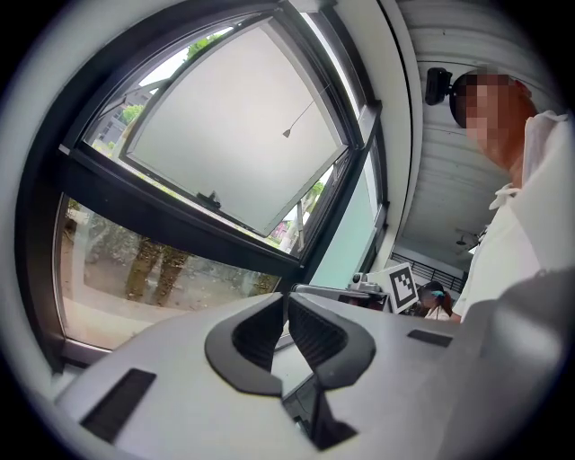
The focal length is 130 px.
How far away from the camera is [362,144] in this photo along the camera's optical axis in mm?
667

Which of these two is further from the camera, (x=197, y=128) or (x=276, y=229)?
(x=276, y=229)

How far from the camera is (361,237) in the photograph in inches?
62.10

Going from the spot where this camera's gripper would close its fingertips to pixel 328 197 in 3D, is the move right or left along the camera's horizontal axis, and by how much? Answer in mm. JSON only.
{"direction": "right", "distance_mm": 215}

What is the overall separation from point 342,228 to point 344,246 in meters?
0.255

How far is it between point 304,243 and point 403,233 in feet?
12.778

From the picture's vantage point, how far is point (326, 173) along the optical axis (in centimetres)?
77.0

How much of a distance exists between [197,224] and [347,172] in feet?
2.409

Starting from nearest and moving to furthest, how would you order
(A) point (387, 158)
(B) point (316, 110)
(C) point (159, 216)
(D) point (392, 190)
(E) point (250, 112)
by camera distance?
(C) point (159, 216) → (E) point (250, 112) → (B) point (316, 110) → (A) point (387, 158) → (D) point (392, 190)

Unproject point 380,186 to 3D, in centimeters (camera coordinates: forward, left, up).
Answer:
(170.3, -138.0, 62.2)

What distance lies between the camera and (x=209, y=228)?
0.294m

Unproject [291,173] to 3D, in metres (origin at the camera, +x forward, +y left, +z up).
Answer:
(0.716, -0.030, 0.304)

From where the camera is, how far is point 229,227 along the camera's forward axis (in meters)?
0.347

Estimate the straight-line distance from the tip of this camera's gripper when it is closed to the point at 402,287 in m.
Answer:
0.166

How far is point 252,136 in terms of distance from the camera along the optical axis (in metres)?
0.509

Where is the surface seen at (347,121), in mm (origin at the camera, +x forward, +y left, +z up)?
(558, -316, 555)

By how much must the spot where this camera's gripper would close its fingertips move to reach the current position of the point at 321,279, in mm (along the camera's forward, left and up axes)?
(963, -285, -373)

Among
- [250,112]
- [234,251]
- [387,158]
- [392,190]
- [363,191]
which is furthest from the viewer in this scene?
[392,190]

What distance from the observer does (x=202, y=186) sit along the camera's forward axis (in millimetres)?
523

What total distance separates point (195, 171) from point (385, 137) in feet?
5.653

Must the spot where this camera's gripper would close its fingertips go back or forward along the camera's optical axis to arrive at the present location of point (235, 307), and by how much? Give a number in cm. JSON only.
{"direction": "back", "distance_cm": 3.2}

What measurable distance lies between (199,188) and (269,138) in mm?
379

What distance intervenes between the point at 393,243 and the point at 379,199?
4.451ft

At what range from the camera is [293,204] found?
791 mm

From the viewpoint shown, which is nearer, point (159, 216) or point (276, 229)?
point (159, 216)

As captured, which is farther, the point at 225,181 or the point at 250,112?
the point at 225,181

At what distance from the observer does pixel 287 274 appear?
584 millimetres
